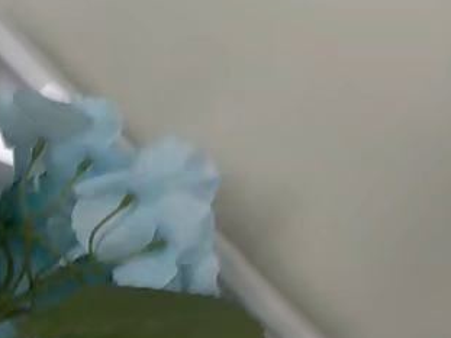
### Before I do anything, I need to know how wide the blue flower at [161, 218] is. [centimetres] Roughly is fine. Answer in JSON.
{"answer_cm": 6}

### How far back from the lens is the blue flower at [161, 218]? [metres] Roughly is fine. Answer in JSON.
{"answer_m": 0.25}

